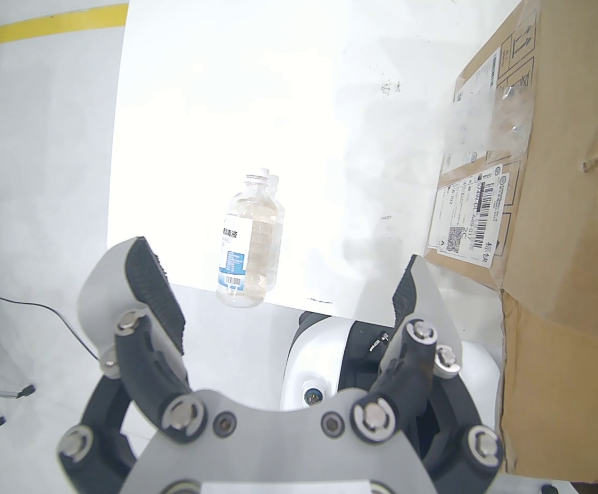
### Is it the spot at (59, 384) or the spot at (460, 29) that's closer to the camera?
spot at (460, 29)

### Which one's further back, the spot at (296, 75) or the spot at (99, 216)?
spot at (99, 216)

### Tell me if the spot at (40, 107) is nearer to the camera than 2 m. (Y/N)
Y

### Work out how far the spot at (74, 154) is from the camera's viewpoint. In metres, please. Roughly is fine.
1.02

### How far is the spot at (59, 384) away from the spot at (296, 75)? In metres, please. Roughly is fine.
1.76

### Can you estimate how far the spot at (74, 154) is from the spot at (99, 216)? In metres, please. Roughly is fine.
0.30

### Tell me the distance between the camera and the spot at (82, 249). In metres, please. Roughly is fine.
1.07

